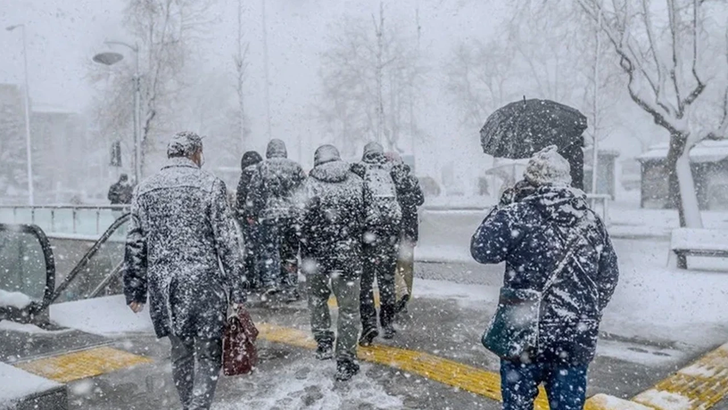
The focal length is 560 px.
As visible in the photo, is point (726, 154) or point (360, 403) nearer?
point (360, 403)

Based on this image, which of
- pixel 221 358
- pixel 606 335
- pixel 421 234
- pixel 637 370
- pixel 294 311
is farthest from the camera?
pixel 421 234

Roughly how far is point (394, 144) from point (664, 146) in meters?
16.5

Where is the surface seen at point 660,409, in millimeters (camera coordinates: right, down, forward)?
(2042, 1407, 3838)

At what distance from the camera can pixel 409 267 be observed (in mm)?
6152

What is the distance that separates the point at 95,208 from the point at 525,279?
13.6 m

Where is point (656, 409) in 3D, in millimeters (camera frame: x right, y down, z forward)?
(2014, 1403, 3828)

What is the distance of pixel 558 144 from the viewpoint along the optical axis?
641 centimetres

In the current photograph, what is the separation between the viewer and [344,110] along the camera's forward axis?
135ft

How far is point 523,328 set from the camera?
8.70 ft

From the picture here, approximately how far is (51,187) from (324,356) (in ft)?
214

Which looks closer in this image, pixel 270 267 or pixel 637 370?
pixel 637 370

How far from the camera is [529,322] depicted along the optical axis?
2.65m

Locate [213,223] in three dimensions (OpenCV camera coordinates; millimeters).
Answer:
(-896, 110, 3314)

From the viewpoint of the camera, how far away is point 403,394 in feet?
13.5

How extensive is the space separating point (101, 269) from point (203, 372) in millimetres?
7621

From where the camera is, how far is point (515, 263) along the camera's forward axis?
109 inches

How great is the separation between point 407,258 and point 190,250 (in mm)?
3220

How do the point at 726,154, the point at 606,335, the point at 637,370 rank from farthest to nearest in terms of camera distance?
the point at 726,154
the point at 606,335
the point at 637,370

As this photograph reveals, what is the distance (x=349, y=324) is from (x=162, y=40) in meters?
26.7

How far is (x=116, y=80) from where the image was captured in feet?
98.7

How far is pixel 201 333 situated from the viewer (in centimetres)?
327

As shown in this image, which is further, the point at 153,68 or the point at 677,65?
the point at 153,68
